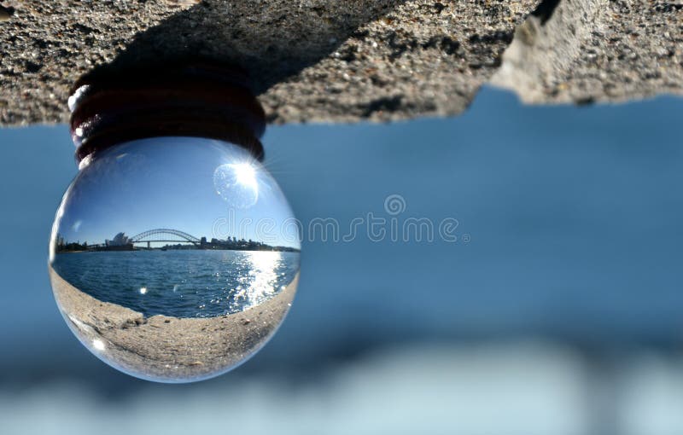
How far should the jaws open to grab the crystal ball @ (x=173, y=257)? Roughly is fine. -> 8 cm
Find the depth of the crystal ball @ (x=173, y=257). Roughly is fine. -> 29 cm
